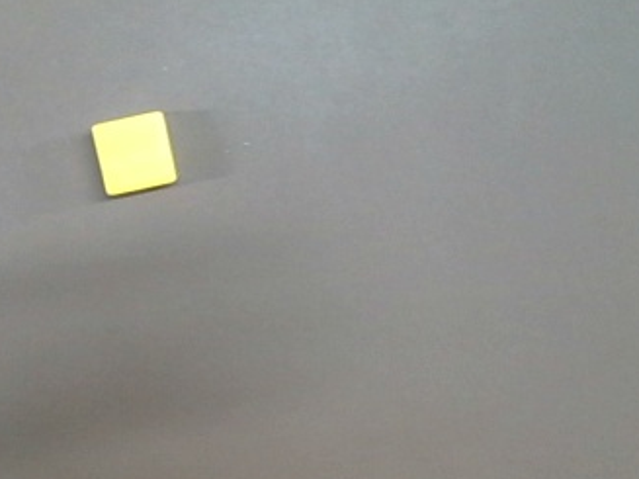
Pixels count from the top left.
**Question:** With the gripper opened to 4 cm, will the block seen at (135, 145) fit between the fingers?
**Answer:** no

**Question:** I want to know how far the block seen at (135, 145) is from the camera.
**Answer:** 537 mm

